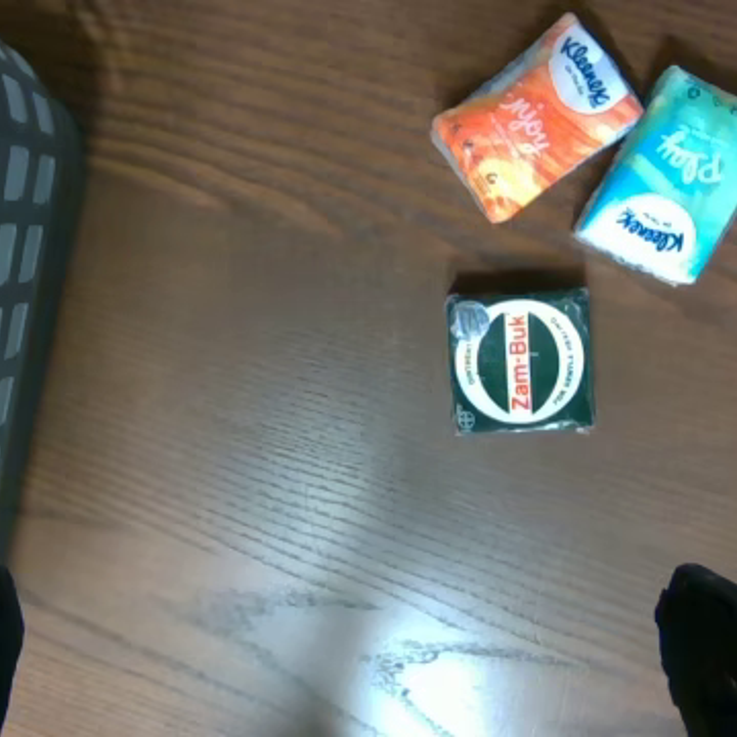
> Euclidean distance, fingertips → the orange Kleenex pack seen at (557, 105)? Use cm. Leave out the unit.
24.1
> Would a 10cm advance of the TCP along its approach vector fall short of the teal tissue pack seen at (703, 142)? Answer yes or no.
Yes
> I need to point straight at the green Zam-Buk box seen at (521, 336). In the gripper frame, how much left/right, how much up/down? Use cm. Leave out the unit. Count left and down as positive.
-8.3, 4.4
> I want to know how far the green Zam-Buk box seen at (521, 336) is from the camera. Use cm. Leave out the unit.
29.3
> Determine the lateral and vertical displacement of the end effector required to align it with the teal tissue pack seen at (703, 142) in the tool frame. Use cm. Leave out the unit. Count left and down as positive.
-14.8, -3.8
